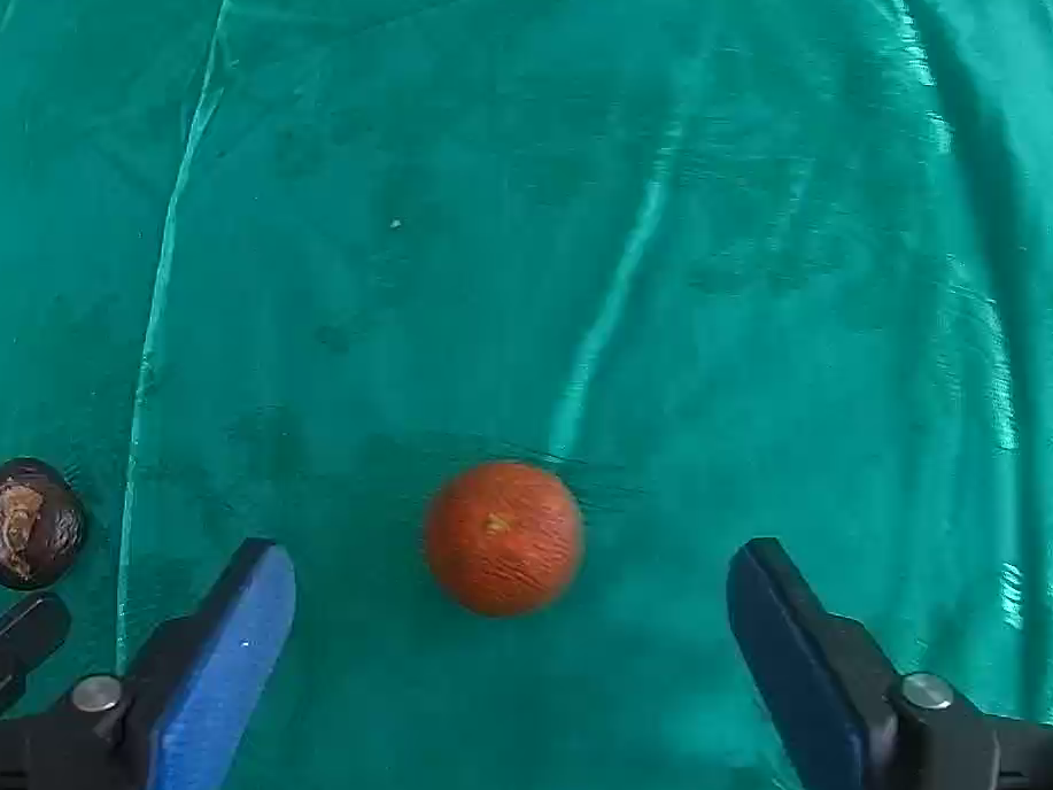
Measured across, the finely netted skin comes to 3.1 cm.
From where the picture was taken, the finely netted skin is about 12.8 cm away.
